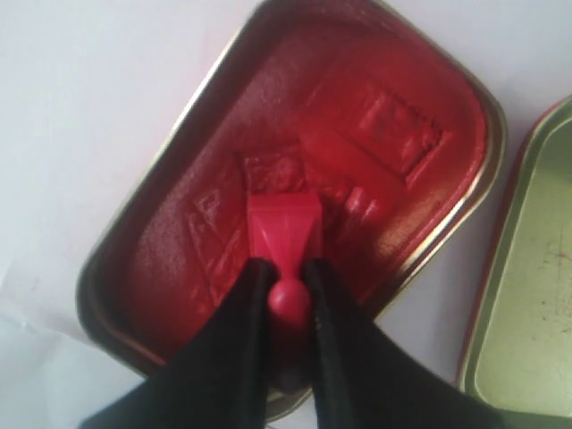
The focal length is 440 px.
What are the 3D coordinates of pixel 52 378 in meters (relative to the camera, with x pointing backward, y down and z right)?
(-0.160, 0.066, -0.083)

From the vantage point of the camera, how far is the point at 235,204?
0.133 meters

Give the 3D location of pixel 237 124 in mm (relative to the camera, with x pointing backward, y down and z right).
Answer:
(-129, -21, -14)

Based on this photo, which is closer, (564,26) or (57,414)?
(564,26)

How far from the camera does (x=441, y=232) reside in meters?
0.133

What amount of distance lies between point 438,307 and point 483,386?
0.034m

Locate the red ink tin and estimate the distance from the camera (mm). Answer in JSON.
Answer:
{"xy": [376, 71], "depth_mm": 125}

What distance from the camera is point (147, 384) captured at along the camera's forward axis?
0.074m

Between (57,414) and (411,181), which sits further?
(57,414)

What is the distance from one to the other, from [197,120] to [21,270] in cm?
8.0

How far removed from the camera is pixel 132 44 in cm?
12.9

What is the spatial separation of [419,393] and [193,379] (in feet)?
0.119

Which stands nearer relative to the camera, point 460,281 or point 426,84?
point 426,84

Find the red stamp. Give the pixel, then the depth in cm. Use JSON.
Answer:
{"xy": [282, 223], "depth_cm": 10.9}

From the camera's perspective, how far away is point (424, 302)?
0.149 meters

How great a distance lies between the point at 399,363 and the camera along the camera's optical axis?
70mm

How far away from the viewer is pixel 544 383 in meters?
0.155

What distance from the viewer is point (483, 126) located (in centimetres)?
12.6
